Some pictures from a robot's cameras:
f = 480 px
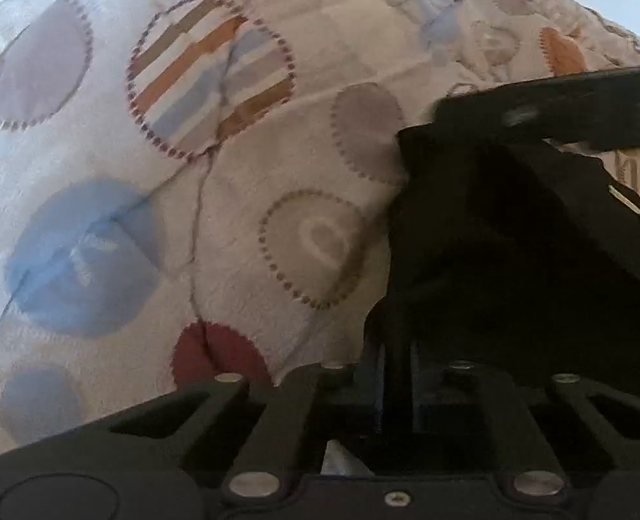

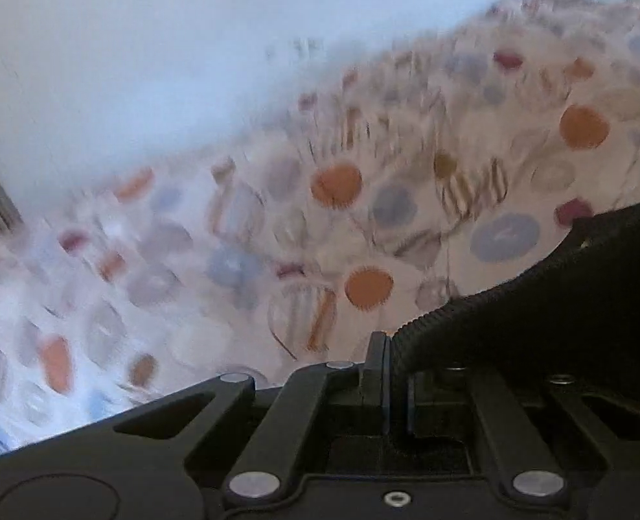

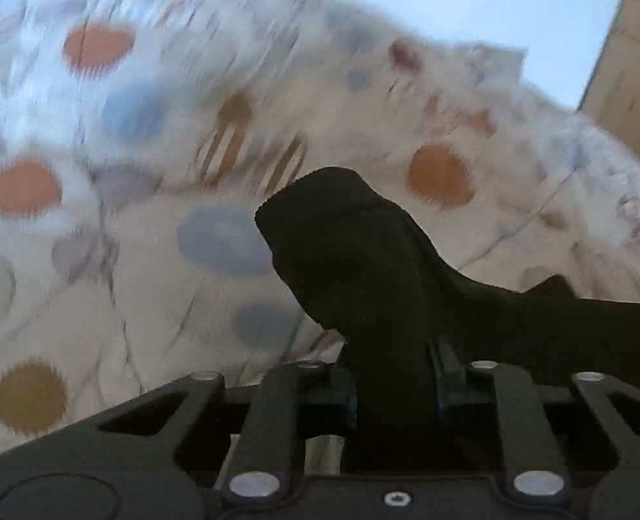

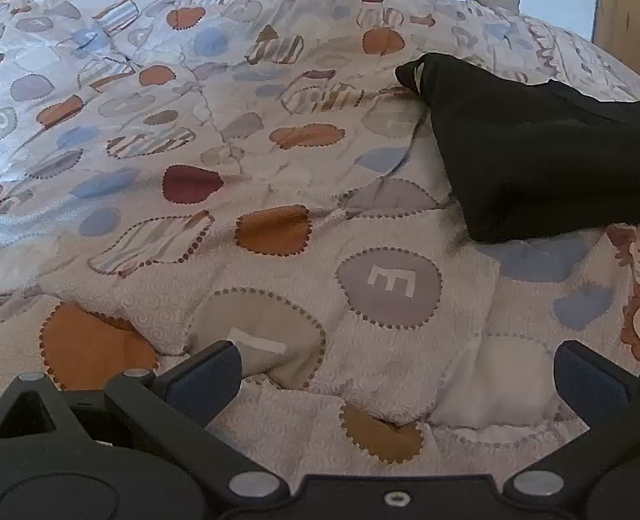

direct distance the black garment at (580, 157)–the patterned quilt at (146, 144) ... 13.6in.
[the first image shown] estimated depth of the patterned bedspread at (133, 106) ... 7.0in.
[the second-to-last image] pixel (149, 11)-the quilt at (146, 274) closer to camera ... The quilt at (146, 274).
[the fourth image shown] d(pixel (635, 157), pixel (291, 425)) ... 9.5in.
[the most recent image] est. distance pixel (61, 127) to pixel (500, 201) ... 17.3in.
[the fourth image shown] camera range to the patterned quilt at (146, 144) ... 15.8in.
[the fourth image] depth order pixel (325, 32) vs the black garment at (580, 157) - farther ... Pixel (325, 32).
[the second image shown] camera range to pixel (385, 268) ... 19.5in.
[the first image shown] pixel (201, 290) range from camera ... 6.5in.
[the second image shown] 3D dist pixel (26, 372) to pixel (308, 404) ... 21.8in.
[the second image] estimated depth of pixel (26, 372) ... 19.6in.
